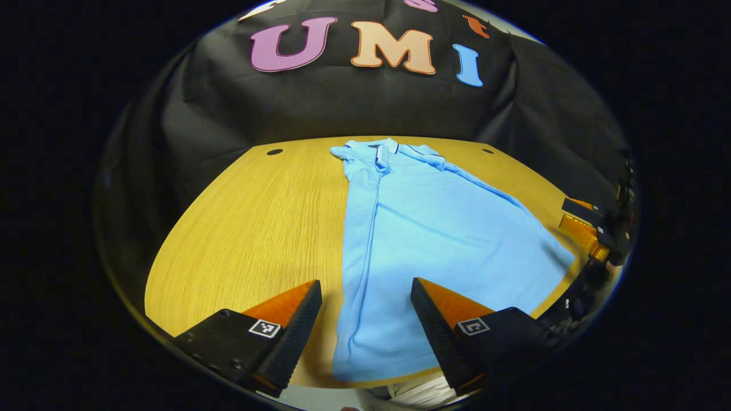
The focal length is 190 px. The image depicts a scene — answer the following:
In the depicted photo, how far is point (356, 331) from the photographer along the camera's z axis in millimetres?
134

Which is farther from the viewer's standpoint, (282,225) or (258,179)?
(258,179)

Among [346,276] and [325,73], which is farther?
[325,73]

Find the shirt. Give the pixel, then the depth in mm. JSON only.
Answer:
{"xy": [422, 240], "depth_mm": 228}

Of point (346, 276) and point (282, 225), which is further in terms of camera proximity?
point (282, 225)

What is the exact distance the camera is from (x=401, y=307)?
0.504 ft

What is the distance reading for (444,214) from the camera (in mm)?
268

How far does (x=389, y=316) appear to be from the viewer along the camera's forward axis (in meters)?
0.147

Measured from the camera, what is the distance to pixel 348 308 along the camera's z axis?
6.03 inches

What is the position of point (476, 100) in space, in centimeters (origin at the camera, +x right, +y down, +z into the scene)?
(50.3, -56.1, 56.3)

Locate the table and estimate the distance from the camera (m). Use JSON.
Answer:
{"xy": [257, 229], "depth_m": 0.242}

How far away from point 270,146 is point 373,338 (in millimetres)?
698

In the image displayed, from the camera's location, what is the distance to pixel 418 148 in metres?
0.508

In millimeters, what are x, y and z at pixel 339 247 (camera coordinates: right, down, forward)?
(-32, 53, 224)

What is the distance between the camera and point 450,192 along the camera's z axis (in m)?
0.323

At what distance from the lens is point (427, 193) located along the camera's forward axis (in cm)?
31.7

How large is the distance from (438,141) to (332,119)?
41.8 centimetres

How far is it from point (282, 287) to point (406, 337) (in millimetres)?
141

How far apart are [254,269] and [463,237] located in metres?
0.281
